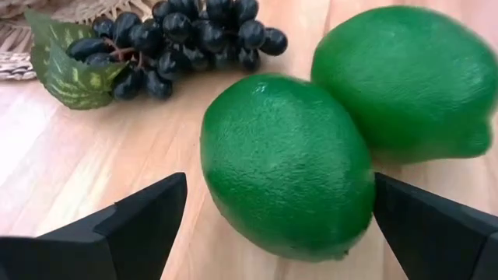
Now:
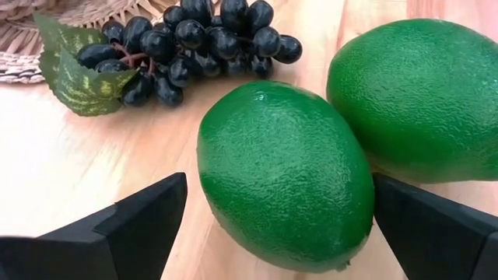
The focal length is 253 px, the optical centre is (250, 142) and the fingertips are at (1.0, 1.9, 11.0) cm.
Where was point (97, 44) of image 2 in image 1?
[87, 39]
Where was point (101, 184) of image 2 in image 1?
[92, 177]
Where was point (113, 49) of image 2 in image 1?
[103, 43]
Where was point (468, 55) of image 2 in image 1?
[441, 36]
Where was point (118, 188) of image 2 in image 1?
[108, 181]
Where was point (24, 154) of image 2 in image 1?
[17, 148]
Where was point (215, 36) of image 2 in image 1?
[202, 30]
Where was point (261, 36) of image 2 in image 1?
[246, 28]
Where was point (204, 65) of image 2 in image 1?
[192, 58]
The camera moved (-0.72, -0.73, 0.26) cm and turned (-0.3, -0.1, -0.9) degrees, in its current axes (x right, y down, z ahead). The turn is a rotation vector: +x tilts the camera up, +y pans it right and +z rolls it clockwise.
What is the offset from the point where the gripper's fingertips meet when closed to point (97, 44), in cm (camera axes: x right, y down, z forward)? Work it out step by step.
Same point in image 1: (87, 39)
Lens distortion: small
With the camera's turn undone = (87, 39) rotated by (0.3, 0.1, 0.9) degrees = (89, 35)
Parallax in y = 35 - 44 = -9 px, too small to triangulate
Estimated depth ≈ 15.9 cm
Right of the camera ≈ -9.8 cm
Down from the camera ≈ -6.2 cm
Offset = (right, down, depth) - fingertips = (-9.8, -6.2, 15.9) - (1.0, 1.9, 11.0) = (-10.8, -8.1, 4.9) cm
Between the fingers? no
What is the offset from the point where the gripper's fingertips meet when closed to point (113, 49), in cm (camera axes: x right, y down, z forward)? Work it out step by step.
Same point in image 1: (103, 43)
Lens distortion: small
With the camera's turn undone = (103, 43) rotated by (0.3, 0.1, 0.9) degrees = (105, 39)
Parallax in y = 39 - 49 = -10 px
Pixels from centre = 39 - 142 = -103 px
Depth = (focal length × move down - pixels from centre × move ahead) / parallax = (253 × (-0.73) - (-103) × 0.26) / (-10) = (-184.69 - (-26.78)) / (-10) = -157.91 / (-10) = 15.8 cm
Right of the camera ≈ -8.7 cm
Down from the camera ≈ -5.9 cm
Offset = (right, down, depth) - fingertips = (-8.7, -5.9, 15.8) - (1.0, 1.9, 11.0) = (-9.7, -7.8, 4.8) cm
Between the fingers? no
